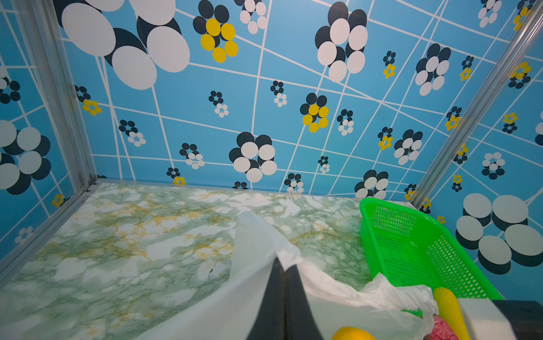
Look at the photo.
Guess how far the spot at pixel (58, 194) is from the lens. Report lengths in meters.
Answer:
About 0.484 meters.
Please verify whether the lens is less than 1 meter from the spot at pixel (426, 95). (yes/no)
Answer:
yes
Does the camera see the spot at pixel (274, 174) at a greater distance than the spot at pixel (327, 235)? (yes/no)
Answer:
yes
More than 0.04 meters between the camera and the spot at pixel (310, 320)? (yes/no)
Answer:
yes
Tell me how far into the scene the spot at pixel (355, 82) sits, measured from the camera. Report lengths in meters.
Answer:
Around 0.571 meters.
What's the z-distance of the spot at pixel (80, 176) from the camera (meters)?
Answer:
The spot at pixel (80, 176) sits about 0.522 meters away.
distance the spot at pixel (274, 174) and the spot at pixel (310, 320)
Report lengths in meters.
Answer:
Close to 0.611 meters.
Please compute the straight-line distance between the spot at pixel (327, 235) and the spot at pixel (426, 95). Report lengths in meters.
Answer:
I get 0.535 meters.
